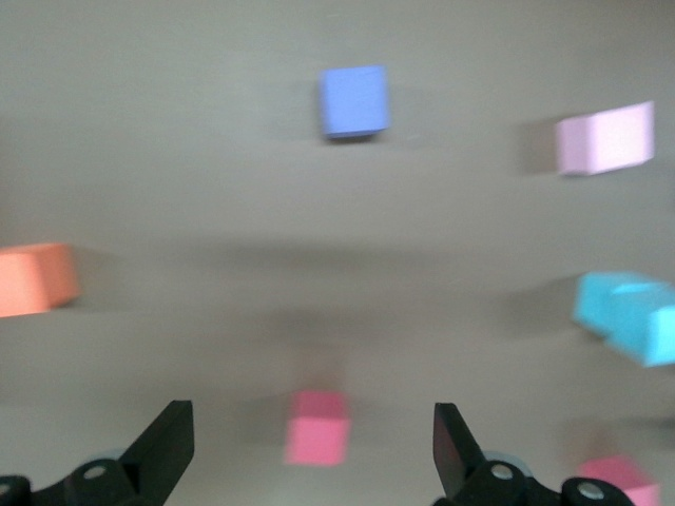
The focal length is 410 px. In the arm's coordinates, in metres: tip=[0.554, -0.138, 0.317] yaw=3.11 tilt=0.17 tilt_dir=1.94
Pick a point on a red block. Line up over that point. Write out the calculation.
Red block: at (320, 422)
Spot straight below the gripper: (313, 245)
Offset right in the picture ≈ 0.000 m
Offset up in the picture ≈ -0.192 m
Picture right, in the arm's axes = (cos(yaw), sin(yaw)) = (cos(3.11), sin(3.11)) = (-1.000, 0.032)
Picture up, in the arm's axes = (-sin(yaw), cos(yaw)) = (-0.032, -1.000)
Move = offset right × picture right + offset up × picture up = 0.000 × (-1.000, 0.032) + (-0.192) × (-0.032, -1.000) = (0.006, 0.192) m
Target = tip + move = (0.554, -0.138) + (0.006, 0.192) = (0.560, 0.054) m
Length of the move = √(0.006² + 0.192²) = 0.192 m
Lined up to begin with (within 0.02 m)? 0.192 ≥ 0.02, so no
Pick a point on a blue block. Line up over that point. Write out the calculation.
Blue block: at (354, 108)
Spot straight below the gripper: (313, 245)
Offset right in the picture ≈ 0.044 m
Offset up in the picture ≈ 0.145 m
Picture right, in the arm's axes = (cos(yaw), sin(yaw)) = (cos(3.11), sin(3.11)) = (-1.000, 0.032)
Picture up, in the arm's axes = (-sin(yaw), cos(yaw)) = (-0.032, -1.000)
Move = offset right × picture right + offset up × picture up = 0.044 × (-1.000, 0.032) + 0.145 × (-0.032, -1.000) = (-0.049, -0.144) m
Target = tip + move = (0.554, -0.138) + (-0.049, -0.144) = (0.505, -0.282) m
Length of the move = √((-0.049)² + (-0.144)²) = 0.152 m
Lined up to begin with (within 0.02 m)? 0.152 ≥ 0.02, so no
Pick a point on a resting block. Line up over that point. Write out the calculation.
Resting block: at (38, 279)
Spot straight below the gripper: (313, 245)
Offset right in the picture ≈ -0.279 m
Offset up in the picture ≈ -0.015 m
Picture right, in the arm's axes = (cos(yaw), sin(yaw)) = (cos(3.11), sin(3.11)) = (-1.000, 0.032)
Picture up, in the arm's axes = (-sin(yaw), cos(yaw)) = (-0.032, -1.000)
Move = offset right × picture right + offset up × picture up = -0.279 × (-1.000, 0.032) + (-0.015) × (-0.032, -1.000) = (0.279, 0.006) m
Target = tip + move = (0.554, -0.138) + (0.279, 0.006) = (0.833, -0.132) m
Length of the move = √(0.279² + 0.006²) = 0.279 m
Lined up to begin with (within 0.02 m)? 0.279 ≥ 0.02, so no
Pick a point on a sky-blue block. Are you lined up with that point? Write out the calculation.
Sky-blue block: at (643, 334)
Spot straight below the gripper: (313, 245)
Offset right in the picture ≈ 0.342 m
Offset up in the picture ≈ -0.086 m
Picture right, in the arm's axes = (cos(yaw), sin(yaw)) = (cos(3.11), sin(3.11)) = (-1.000, 0.032)
Picture up, in the arm's axes = (-sin(yaw), cos(yaw)) = (-0.032, -1.000)
Move = offset right × picture right + offset up × picture up = 0.342 × (-1.000, 0.032) + (-0.086) × (-0.032, -1.000) = (-0.339, 0.097) m
Target = tip + move = (0.554, -0.138) + (-0.339, 0.097) = (0.215, -0.041) m
Length of the move = √((-0.339)² + 0.097²) = 0.353 m
Lined up (within 0.02 m)? 0.353 ≥ 0.02, so no
